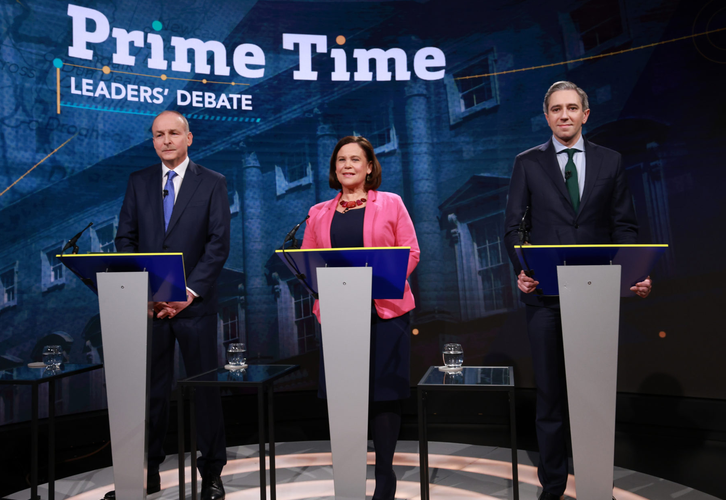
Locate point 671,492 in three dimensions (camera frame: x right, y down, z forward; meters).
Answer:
(1.61, 1.27, 2.92)

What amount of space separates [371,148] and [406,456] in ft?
6.86

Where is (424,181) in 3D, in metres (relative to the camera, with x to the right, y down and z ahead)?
(0.53, -0.59, 4.74)

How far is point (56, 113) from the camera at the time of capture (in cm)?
405

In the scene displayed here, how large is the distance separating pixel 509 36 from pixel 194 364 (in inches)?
145

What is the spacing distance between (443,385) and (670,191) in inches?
126

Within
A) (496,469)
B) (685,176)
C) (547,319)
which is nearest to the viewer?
(547,319)

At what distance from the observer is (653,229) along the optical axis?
437 centimetres

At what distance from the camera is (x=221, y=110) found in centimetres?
458

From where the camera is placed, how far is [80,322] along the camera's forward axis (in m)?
4.11

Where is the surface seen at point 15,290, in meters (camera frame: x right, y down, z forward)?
(-2.46, 0.29, 3.89)

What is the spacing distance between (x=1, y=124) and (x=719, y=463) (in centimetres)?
522

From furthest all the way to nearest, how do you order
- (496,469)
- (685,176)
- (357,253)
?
(685,176), (496,469), (357,253)

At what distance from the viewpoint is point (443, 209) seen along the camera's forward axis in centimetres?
473

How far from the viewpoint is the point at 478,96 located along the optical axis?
187 inches

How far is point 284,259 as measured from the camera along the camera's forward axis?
2.28 metres

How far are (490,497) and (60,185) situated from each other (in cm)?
359

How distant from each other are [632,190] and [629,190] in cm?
197

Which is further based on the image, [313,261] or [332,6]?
[332,6]

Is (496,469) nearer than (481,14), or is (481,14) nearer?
(496,469)

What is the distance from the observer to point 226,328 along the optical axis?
4.53 m

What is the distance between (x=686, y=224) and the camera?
4.27 meters

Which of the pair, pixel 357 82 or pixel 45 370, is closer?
pixel 45 370
